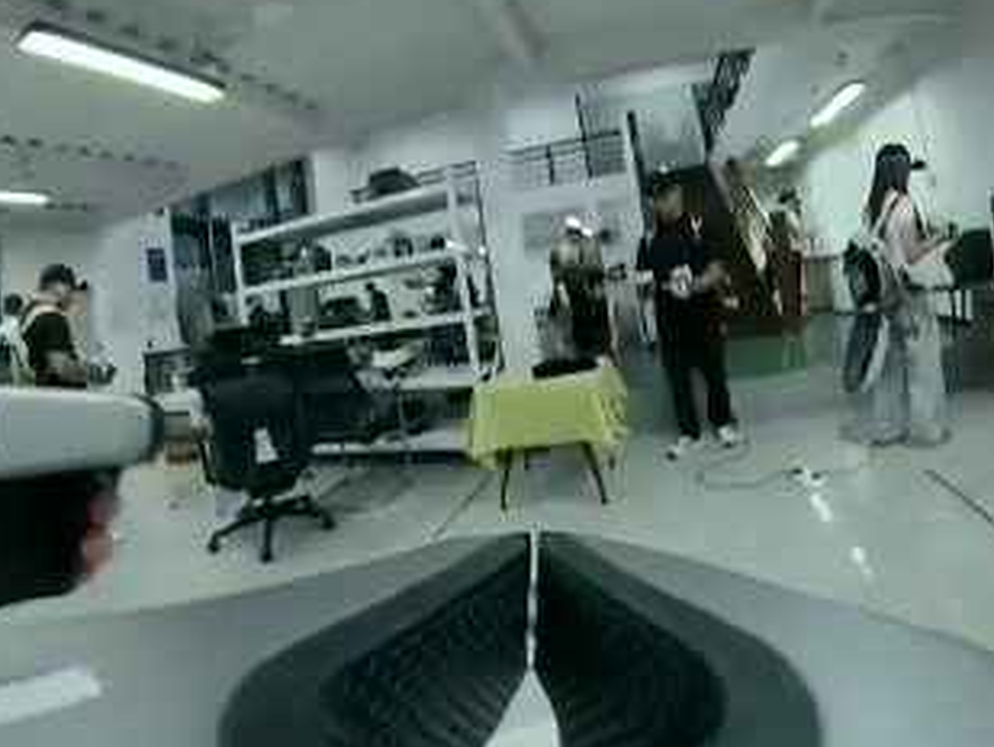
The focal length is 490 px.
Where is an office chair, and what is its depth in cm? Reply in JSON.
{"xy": [265, 449], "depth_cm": 229.8}
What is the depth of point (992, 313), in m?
2.804
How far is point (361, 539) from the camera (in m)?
2.363
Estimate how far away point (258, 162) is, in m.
4.395
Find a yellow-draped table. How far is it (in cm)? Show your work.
Position in the image: (551, 407)
Opposite edges: (467, 435), (625, 430)
Size in pixels = √((625 − 467)² + (435 − 430)²) = 158 px
Physical size ≈ 83.4 cm
Distance = focal length × physical size / size in pixels = 490 × 83.4 / 158 = 258.6 cm
